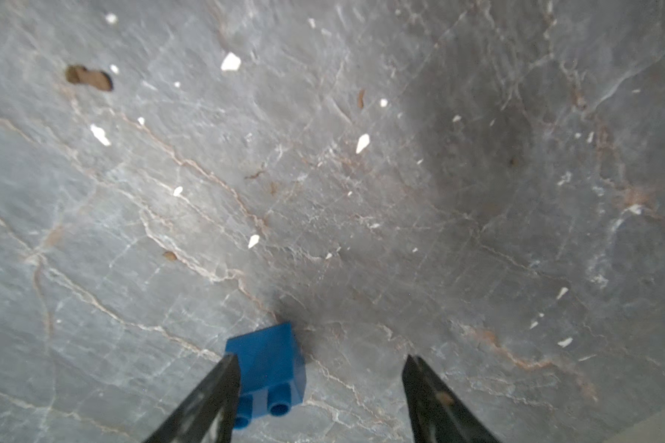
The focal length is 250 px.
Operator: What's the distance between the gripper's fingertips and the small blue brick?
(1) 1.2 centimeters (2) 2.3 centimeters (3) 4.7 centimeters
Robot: 2
